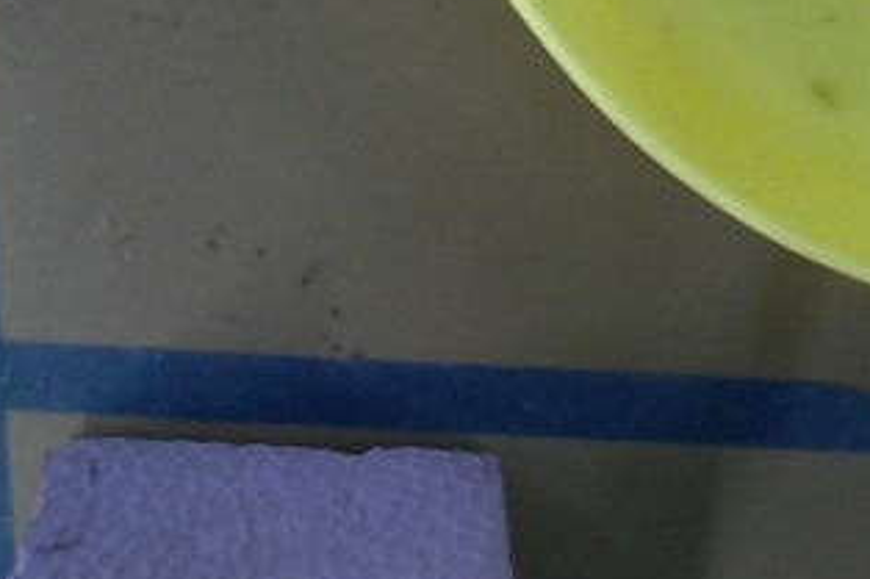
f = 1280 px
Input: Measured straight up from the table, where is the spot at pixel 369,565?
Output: 3.2 centimetres
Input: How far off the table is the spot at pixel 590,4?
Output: 1.5 centimetres
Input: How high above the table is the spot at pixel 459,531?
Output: 2.4 centimetres
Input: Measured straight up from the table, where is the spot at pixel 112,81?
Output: 0.0 centimetres
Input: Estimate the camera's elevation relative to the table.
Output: 15.8 centimetres
